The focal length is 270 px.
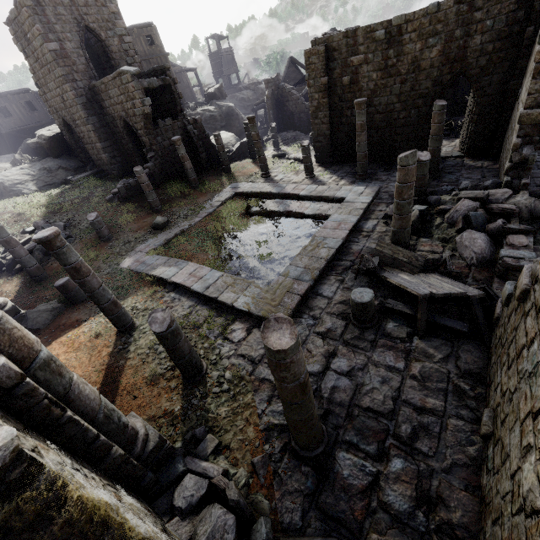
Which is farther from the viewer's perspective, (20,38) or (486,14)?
(20,38)

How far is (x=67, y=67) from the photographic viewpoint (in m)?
17.7

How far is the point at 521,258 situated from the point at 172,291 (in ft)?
36.0

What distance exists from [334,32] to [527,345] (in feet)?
65.0

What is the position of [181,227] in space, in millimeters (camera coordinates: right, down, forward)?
(-4855, -2346, 14867)

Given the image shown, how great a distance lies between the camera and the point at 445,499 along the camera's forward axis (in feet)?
14.1

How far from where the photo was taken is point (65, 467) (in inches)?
109

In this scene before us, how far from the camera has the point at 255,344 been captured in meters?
7.68

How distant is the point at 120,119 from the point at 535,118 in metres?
22.2

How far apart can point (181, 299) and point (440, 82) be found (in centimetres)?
1624

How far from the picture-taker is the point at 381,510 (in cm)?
438

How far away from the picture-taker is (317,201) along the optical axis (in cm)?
1451

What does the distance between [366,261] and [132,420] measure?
289 inches

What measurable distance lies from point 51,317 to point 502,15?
2190cm

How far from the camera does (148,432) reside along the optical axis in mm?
4941

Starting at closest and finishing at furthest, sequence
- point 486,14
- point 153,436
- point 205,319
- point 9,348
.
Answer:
point 9,348 < point 153,436 < point 205,319 < point 486,14

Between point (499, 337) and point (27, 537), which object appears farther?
point (499, 337)

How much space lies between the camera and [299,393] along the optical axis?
394 cm

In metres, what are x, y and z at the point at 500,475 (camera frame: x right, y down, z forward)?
(3.05, 2.71, 3.56)

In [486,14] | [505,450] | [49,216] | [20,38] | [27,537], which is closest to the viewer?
[27,537]

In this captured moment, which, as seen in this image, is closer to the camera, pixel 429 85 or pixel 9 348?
pixel 9 348

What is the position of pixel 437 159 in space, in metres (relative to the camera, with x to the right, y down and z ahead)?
(8.06, -5.34, 13.00)

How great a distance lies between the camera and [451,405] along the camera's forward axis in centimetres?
538
